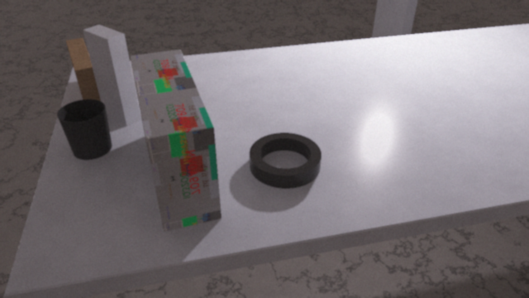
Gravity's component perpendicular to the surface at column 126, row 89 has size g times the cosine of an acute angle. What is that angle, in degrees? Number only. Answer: 90
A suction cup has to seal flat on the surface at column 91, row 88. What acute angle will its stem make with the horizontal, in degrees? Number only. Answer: 0
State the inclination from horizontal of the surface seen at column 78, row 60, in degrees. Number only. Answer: 0
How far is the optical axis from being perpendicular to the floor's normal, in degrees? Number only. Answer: 36
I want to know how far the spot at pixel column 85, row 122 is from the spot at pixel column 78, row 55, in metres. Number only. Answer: 0.21
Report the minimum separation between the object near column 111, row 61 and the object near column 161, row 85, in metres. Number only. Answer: 0.05
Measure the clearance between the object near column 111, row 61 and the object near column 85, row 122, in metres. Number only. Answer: 0.04
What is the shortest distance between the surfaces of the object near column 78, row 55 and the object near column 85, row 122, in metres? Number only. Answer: 0.08
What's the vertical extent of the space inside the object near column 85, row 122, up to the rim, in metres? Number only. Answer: 0.07
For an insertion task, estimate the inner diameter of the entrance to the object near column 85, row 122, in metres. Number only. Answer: 0.07
